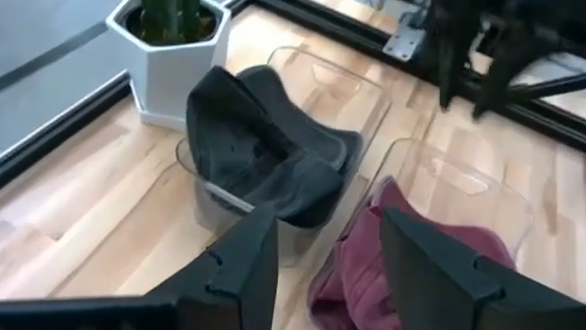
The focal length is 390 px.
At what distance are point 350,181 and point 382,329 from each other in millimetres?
241

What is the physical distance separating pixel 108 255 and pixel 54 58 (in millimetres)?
1847

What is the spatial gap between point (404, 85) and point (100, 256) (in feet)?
1.81

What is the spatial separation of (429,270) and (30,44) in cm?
233.9

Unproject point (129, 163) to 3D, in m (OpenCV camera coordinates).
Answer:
(-0.204, -0.002, 0.493)

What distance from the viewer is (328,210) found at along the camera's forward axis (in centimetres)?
41.5

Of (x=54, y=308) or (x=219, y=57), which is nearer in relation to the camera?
(x=54, y=308)

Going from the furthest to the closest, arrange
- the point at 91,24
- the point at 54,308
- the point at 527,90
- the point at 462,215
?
the point at 91,24 → the point at 527,90 → the point at 462,215 → the point at 54,308

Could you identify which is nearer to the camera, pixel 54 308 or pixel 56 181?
pixel 54 308

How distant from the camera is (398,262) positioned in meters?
0.09

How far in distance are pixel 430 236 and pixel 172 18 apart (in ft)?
1.41

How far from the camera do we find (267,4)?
0.79 m

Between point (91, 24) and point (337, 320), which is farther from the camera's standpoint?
point (91, 24)

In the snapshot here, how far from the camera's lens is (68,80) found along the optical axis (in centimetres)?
179.2

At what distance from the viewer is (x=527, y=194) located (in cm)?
58.5

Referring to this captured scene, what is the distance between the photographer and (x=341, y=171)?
459 mm

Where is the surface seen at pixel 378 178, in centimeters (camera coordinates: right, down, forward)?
(12.1, 1.8, 55.0)

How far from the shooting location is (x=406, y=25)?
31.29 inches

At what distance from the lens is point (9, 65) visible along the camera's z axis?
179.3 cm

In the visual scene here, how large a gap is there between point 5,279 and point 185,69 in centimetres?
28.1

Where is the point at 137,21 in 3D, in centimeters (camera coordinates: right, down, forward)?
(-18.8, -17.4, 46.9)

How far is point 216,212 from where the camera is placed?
0.41 m

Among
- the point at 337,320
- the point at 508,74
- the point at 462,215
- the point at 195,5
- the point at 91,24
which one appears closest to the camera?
the point at 508,74
